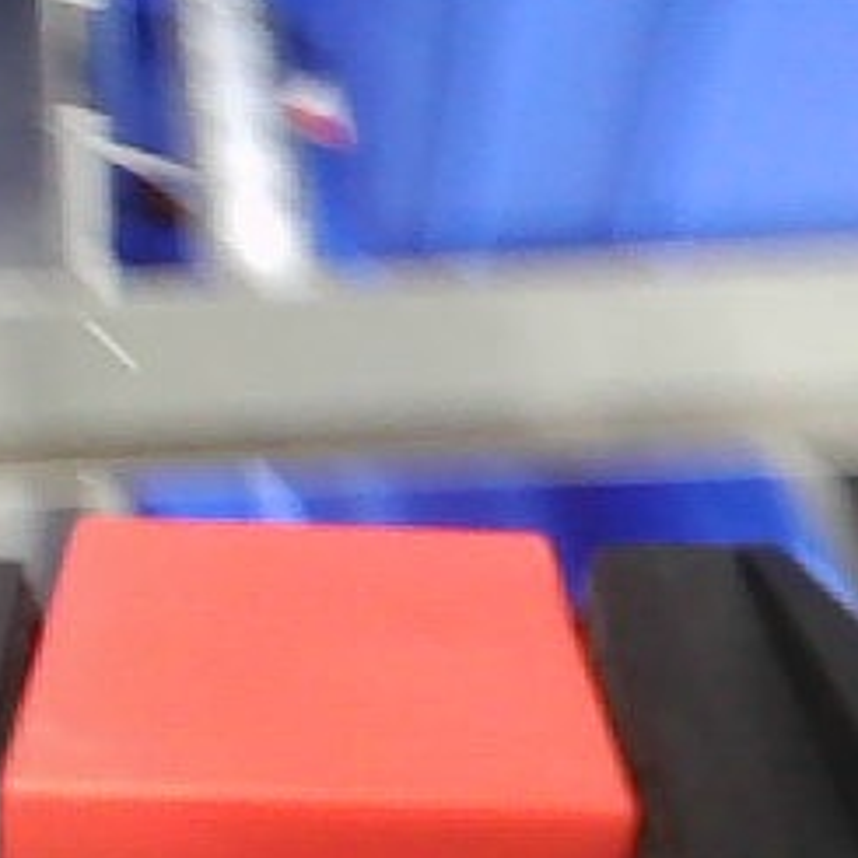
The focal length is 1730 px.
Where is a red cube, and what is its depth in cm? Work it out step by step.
Pixel: (320, 807)
Edges: (1, 807), (632, 807)
Size in pixels = 632 - 1 = 631 px
True size ≈ 3.3 cm
Distance = focal length · true size / size in pixels = 1730 · 3.3 / 631 = 9.0 cm
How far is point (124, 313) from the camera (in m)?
0.557
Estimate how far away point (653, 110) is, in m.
0.552
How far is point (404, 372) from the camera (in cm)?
58.5
